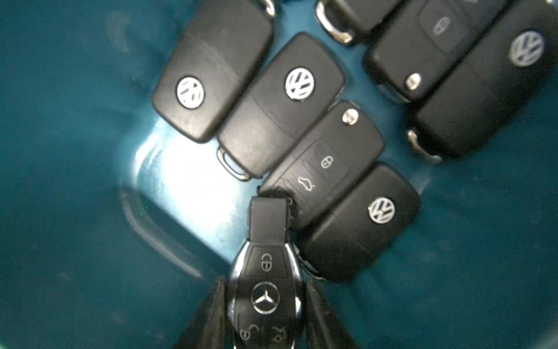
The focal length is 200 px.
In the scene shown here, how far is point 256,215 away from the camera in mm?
84

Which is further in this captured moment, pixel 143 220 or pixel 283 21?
pixel 143 220

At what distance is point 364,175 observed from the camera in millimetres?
93

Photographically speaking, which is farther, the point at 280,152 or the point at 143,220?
the point at 143,220

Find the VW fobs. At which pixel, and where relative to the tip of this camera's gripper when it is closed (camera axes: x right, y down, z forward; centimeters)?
[280,105], offset (0.3, -8.0, -0.8)

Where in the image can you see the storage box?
(60,151)

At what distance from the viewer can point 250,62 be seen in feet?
0.274

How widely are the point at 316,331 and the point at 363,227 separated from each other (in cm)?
4.9

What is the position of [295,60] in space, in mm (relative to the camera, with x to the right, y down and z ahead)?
(10, -46, 84)

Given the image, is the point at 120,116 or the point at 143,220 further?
the point at 143,220

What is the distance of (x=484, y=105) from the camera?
0.081m

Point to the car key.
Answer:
(266, 299)

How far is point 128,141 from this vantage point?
0.344 feet

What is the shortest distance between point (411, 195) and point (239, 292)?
0.087m

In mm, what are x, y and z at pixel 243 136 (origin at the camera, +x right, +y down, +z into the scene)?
(-13, -17, 91)

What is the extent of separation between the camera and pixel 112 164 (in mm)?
103

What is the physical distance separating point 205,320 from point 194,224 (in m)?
0.061

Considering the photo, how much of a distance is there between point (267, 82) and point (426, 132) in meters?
0.076

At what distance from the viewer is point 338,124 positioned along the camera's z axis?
0.285 ft

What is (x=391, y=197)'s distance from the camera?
9.3cm
